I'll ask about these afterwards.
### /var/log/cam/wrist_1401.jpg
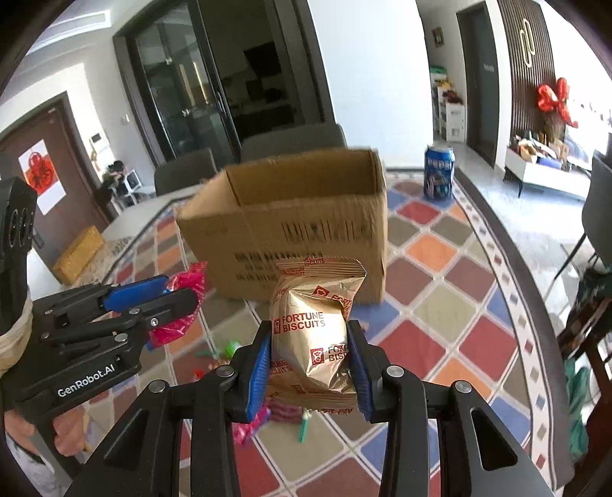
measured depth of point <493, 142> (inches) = 74.3
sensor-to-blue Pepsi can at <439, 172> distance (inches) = 14.8
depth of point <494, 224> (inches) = 13.3
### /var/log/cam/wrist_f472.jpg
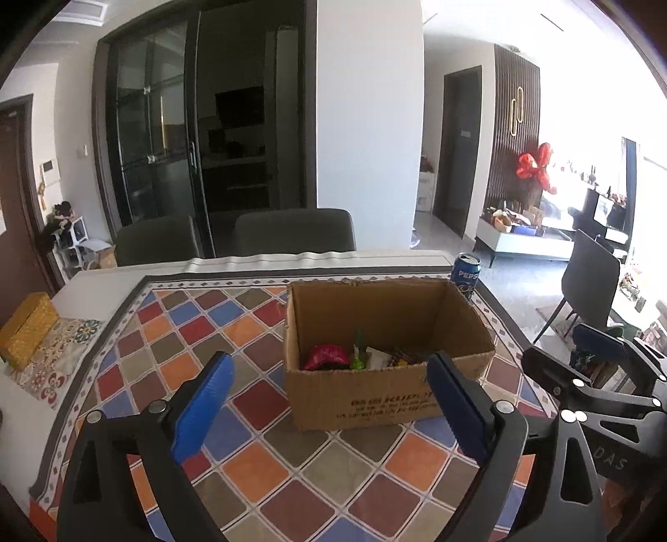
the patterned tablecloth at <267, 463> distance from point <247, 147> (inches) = 133.3
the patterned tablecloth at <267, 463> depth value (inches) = 10.5
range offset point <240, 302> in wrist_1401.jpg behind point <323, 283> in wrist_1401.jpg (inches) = 9.1
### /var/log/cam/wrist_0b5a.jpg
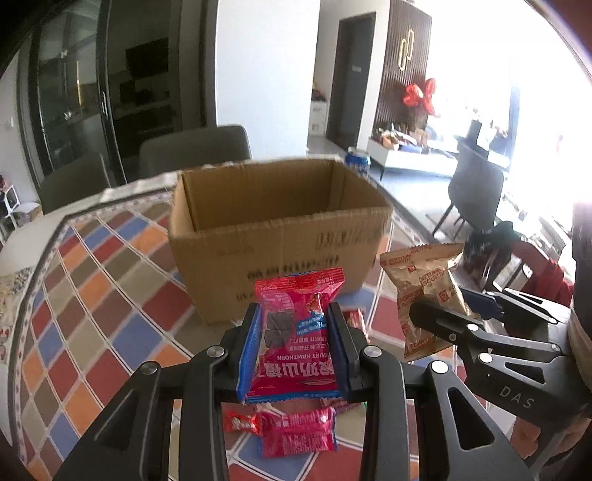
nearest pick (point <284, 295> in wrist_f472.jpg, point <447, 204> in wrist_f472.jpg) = point <284, 295> in wrist_f472.jpg
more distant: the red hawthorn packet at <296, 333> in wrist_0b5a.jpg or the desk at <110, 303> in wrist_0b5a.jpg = desk
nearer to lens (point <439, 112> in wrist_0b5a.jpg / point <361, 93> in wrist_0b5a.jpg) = point <439, 112> in wrist_0b5a.jpg
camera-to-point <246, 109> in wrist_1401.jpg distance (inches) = 117.8
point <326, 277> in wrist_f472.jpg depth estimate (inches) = 25.3
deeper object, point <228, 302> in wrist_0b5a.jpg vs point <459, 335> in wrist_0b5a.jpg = point <228, 302> in wrist_0b5a.jpg
